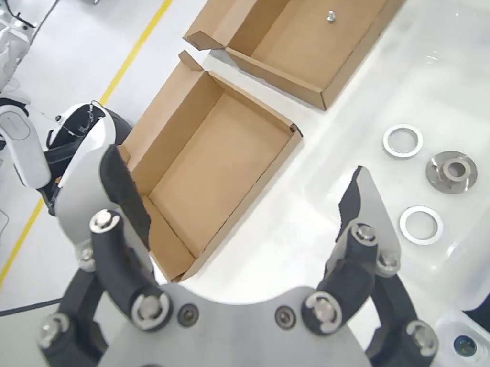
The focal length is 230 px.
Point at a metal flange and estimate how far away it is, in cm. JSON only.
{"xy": [452, 172], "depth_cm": 27.7}
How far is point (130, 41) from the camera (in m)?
1.940
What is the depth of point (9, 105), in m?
1.003
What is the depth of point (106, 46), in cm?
208.9
